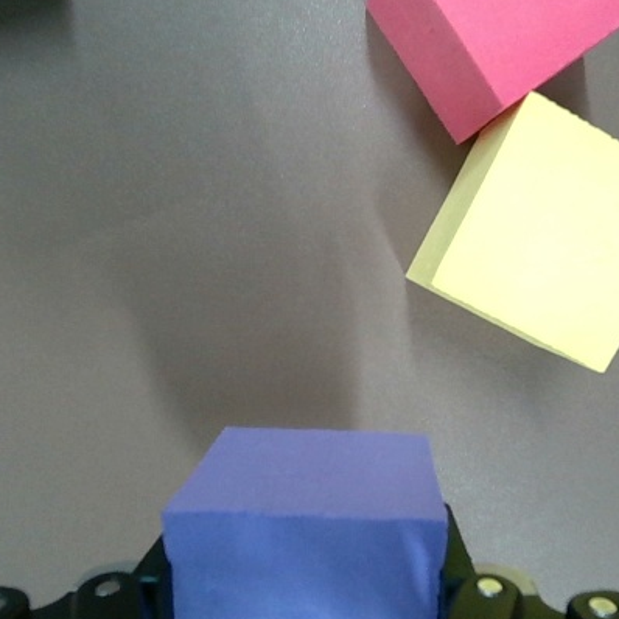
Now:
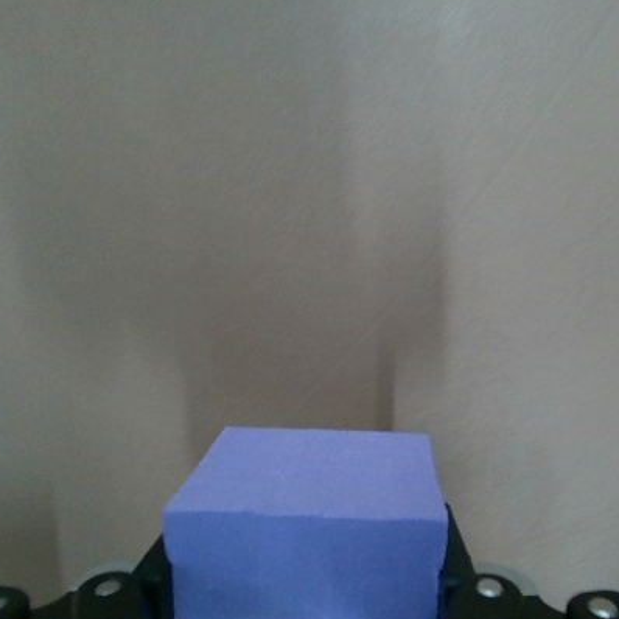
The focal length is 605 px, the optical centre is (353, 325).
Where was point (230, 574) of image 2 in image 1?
moved
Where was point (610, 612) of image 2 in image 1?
on the gripper
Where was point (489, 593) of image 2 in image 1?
on the gripper
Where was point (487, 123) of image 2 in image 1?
hidden
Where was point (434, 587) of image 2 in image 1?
on the gripper
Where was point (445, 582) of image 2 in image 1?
on the gripper
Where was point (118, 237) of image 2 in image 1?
out of view
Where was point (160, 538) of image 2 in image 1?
on the gripper
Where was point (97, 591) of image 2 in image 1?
on the gripper
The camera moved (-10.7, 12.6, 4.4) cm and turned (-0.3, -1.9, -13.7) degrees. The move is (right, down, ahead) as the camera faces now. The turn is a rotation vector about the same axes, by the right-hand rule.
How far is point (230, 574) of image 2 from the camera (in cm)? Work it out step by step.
Same point in image 1: it moved, so can't triangulate
Depth by eye ~ 12.2 cm
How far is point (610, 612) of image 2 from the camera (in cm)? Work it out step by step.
Same point in image 1: it moves with the camera, so can't triangulate
Depth by eye ~ 10.4 cm
